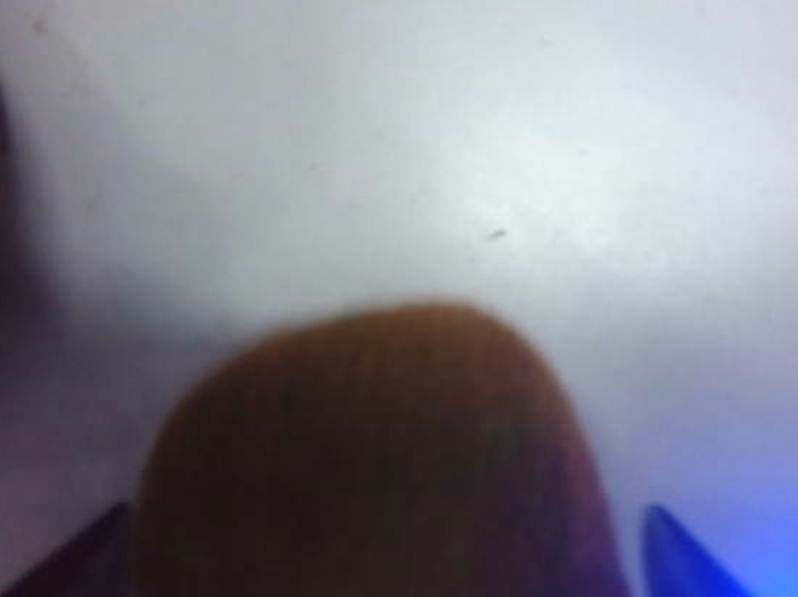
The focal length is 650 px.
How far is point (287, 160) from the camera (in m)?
0.11
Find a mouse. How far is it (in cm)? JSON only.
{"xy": [384, 452], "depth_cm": 10.6}
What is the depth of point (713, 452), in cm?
11.6
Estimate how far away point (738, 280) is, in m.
0.12
